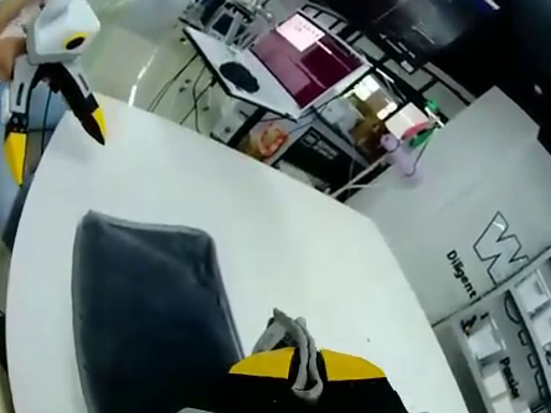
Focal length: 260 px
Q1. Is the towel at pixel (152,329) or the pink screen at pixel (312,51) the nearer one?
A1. the towel

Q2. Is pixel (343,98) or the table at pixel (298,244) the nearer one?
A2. the table at pixel (298,244)

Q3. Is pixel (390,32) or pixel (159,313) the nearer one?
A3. pixel (159,313)

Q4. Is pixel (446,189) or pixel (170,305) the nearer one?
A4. pixel (170,305)

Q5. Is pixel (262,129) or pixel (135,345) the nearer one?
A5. pixel (135,345)

